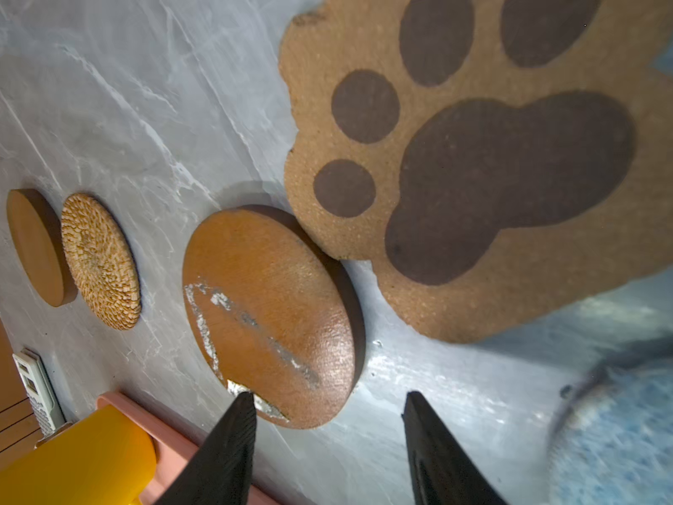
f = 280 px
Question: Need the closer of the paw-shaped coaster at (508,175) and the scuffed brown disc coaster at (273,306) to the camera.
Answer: The paw-shaped coaster

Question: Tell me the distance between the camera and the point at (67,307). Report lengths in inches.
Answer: 11.9 inches

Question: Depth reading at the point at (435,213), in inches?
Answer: 3.6 inches

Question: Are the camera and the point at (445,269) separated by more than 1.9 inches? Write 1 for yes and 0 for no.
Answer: 1

